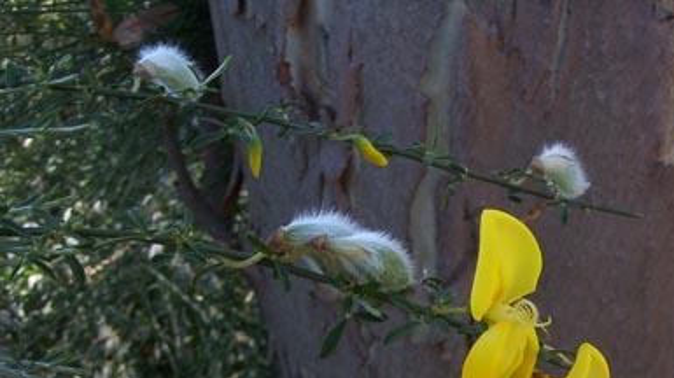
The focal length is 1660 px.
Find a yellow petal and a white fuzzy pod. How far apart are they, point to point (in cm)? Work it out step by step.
Yellow petal: at (487, 377), depth ≈ 28.8 cm
White fuzzy pod: at (349, 249), depth ≈ 30.6 cm
Gap across the image ≈ 3.4 cm
Depth gap = 30.6 − 28.8 = 1.8 cm
Distance = √(gap across the image² + depth gap²) = √(3.4² + 1.8²) = 3.8 cm
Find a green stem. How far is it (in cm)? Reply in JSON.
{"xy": [326, 135], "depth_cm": 34.3}
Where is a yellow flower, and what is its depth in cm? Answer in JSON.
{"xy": [503, 321], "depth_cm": 29.7}
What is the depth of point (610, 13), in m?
0.426
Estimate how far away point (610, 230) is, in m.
0.449
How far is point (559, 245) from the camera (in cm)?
45.7
